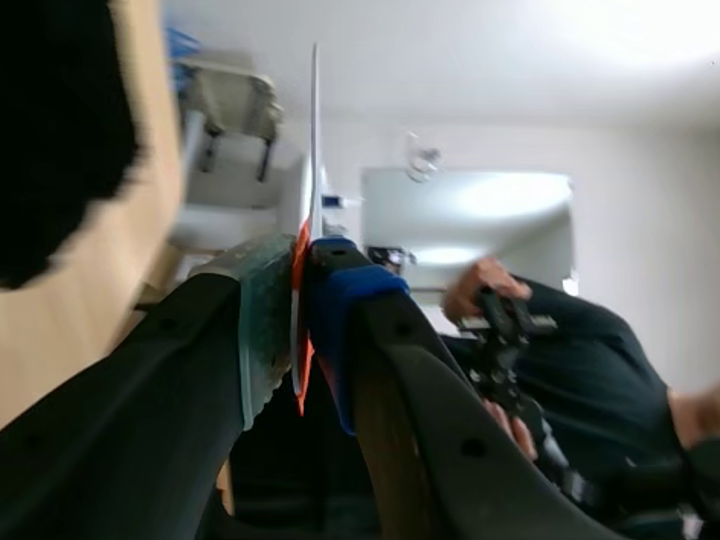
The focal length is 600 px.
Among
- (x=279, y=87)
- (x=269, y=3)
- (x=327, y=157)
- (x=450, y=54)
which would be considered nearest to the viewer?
(x=269, y=3)

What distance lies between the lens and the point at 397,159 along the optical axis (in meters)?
2.521

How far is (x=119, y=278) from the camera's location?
0.437m

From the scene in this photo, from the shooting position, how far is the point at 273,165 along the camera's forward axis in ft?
8.125

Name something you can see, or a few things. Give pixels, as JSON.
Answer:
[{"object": "thin strip", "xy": [315, 139]}]

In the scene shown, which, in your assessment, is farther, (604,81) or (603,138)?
(603,138)

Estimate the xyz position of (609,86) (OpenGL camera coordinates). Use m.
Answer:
(0.877, 0.648, -2.062)

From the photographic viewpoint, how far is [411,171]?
2.512m

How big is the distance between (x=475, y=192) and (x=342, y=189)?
0.580 meters

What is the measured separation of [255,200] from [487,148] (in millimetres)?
984

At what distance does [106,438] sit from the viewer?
67mm

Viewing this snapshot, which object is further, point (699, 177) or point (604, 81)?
point (699, 177)

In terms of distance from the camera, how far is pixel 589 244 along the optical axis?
238.7cm

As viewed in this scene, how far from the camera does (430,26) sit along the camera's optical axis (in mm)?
1797

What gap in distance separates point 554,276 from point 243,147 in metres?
1.430

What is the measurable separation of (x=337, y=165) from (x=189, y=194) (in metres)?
0.633

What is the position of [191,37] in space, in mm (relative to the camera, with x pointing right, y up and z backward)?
(-547, 756, -1894)

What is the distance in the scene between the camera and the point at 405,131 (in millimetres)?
2527
